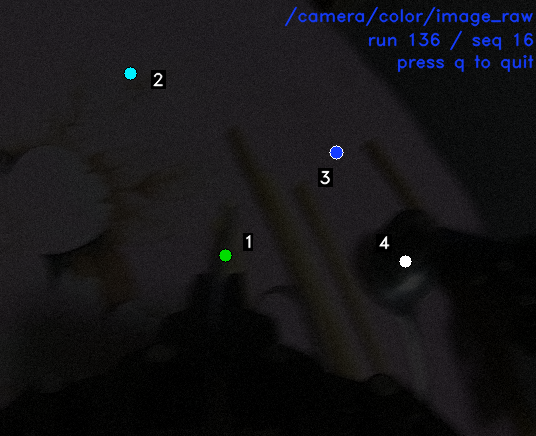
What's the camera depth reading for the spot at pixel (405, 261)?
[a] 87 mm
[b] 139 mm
[b] 139 mm

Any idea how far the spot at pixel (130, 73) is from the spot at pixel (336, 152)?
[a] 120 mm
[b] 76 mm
[a] 120 mm

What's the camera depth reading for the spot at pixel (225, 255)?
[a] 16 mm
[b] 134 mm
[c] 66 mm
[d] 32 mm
[b] 134 mm

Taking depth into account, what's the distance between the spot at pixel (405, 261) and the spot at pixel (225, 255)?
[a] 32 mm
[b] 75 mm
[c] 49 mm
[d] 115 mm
[b] 75 mm

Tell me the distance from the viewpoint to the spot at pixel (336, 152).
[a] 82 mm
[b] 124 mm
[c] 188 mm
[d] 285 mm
[c] 188 mm

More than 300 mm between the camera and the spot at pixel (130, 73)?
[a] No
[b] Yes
[a] No

